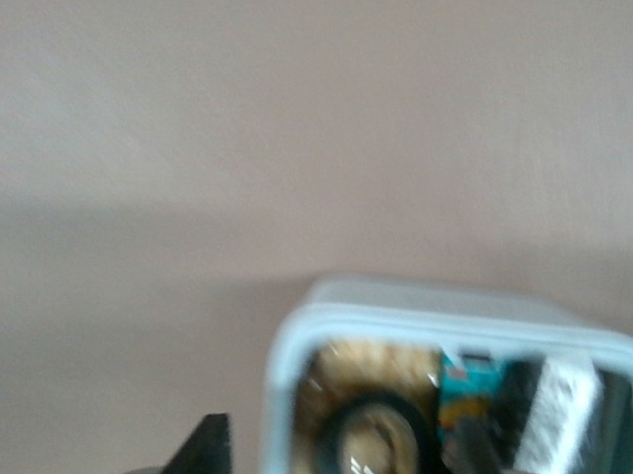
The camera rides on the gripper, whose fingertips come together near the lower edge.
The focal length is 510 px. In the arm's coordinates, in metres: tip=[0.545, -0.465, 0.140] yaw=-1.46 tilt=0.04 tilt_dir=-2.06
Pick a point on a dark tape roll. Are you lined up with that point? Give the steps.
Dark tape roll: at (373, 453)
Going straight down, the gripper lands at: (344, 423)
Offset right in the image ≈ 0.012 m
Offset up in the image ≈ -0.013 m
Image right, in the arm's axes = (cos(yaw), sin(yaw)) = (cos(-1.46), sin(-1.46)) = (0.111, -0.994)
Image up, in the arm's axes = (-sin(yaw), cos(yaw)) = (0.994, 0.111)
Move = offset right × image right + offset up × image up = 0.012 × (0.111, -0.994) + (-0.013) × (0.994, 0.111) = (-0.012, -0.013) m
Target = tip + move = (0.545, -0.465) + (-0.012, -0.013) = (0.533, -0.478) m
Length of the move = √((-0.012)² + (-0.013)²) = 0.018 m
Lined up (within 0.02 m)? 0.018 < 0.02, so yes
